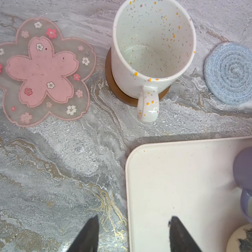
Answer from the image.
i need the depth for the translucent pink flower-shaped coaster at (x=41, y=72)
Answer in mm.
259 mm

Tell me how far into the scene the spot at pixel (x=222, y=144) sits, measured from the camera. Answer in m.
0.278 m

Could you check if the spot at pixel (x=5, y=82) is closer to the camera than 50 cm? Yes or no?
yes

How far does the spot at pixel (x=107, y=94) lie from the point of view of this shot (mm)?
269 mm

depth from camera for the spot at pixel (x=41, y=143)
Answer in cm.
25.2 cm

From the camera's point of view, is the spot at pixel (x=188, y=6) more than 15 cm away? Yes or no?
yes

